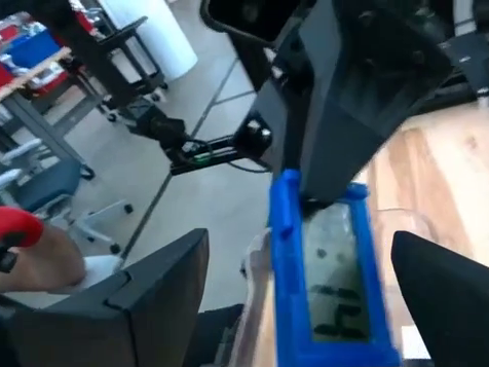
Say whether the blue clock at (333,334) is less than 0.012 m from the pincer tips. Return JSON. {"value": false}
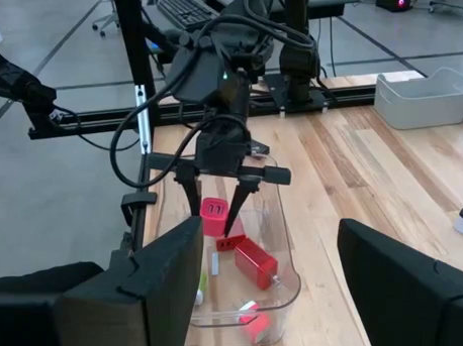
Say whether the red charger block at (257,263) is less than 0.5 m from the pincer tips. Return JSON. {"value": true}
